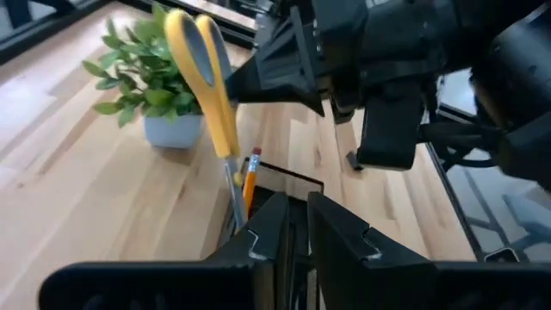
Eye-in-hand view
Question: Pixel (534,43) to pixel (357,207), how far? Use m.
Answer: 0.297 m.

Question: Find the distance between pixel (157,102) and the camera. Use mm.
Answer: 267 mm.

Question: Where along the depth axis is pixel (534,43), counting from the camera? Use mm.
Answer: 153 mm.

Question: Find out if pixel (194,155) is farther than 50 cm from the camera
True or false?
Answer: False.

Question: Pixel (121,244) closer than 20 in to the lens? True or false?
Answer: True.

